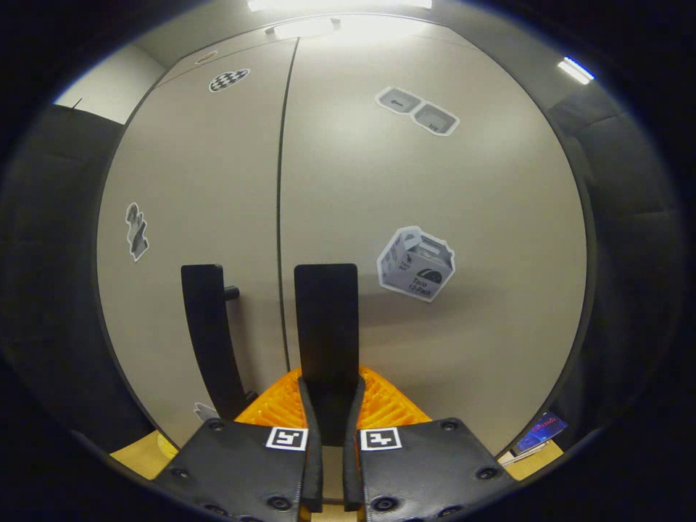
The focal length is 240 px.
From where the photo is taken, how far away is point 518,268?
129 millimetres

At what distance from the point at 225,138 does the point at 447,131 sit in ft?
0.557

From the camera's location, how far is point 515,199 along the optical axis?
0.129 m

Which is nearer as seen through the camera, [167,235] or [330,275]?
[330,275]

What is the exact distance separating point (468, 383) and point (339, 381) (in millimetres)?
104

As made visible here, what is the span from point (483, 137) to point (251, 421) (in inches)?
9.33

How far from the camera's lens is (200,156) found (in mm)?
146

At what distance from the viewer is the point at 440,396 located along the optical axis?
0.135 metres

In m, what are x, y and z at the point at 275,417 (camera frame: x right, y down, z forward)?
(-0.028, 0.073, 0.072)

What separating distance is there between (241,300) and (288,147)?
12.4cm

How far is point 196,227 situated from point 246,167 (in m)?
0.063

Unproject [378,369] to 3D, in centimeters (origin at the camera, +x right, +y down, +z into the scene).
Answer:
(2.1, 8.1, 13.8)

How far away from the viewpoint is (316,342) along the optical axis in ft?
0.345

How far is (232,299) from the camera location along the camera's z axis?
138 mm

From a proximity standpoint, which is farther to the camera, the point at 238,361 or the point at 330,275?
the point at 238,361

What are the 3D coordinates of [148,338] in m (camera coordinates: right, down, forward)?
(-0.193, 0.086, 0.153)

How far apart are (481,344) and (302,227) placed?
0.488ft

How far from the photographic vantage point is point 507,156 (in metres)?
0.129

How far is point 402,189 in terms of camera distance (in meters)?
0.135

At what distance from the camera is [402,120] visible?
13.5 cm
